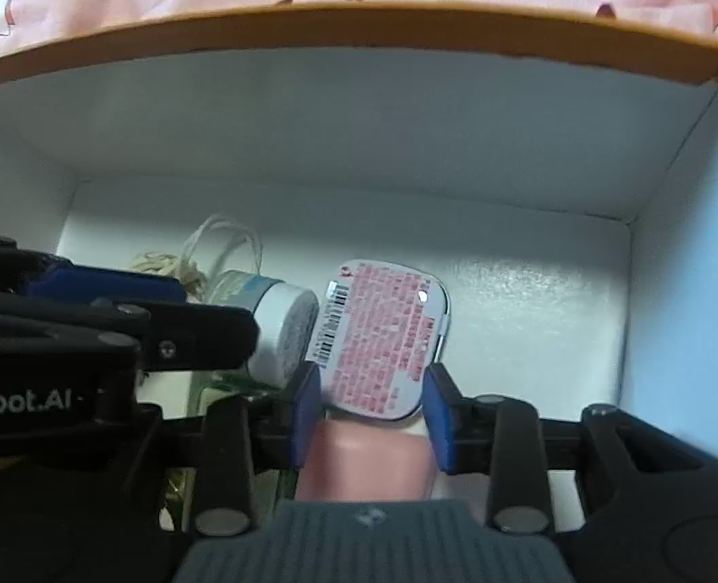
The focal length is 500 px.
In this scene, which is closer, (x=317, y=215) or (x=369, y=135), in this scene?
(x=369, y=135)

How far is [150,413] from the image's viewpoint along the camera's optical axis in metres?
0.090

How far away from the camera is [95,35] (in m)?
0.127

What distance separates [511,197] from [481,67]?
0.082 meters

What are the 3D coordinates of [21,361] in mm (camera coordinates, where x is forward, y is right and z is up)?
(68, -54, -12)

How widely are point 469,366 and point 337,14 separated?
0.135 m

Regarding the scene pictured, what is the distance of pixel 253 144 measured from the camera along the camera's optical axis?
0.190 metres

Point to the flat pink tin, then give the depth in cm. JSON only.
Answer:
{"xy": [385, 336], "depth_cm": 17.3}

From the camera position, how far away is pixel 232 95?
154 mm

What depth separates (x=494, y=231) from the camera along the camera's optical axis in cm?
19.9

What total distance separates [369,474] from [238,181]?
0.146 meters

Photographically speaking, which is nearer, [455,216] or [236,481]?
[236,481]

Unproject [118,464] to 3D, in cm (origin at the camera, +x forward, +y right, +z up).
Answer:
(6.9, -3.7, -2.7)

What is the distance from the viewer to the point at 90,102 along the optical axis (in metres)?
0.170

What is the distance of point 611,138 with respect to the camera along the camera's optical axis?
0.437 feet

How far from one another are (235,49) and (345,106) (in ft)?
0.128

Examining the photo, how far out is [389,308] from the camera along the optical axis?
0.577 feet

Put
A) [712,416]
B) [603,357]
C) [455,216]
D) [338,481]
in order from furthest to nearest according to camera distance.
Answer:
[455,216] > [603,357] > [338,481] > [712,416]
